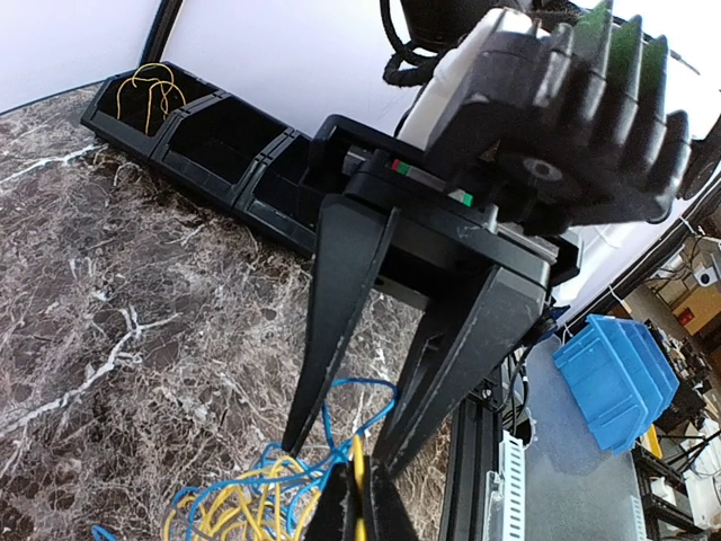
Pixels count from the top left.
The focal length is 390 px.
Is pixel (282, 138) nearer to the camera than pixel (156, 313), or the other way round? Pretty sure it's pixel (156, 313).
Along the viewing direction, how far away is pixel (51, 395)? Roughly 21.4 cm.
What's the distance from my viewpoint to pixel (148, 94)? About 45.5 cm.
Give me the depth of pixel (477, 457). It's 39.2 cm away.
Pixel (496, 345) is it farther from camera than pixel (52, 138)? no
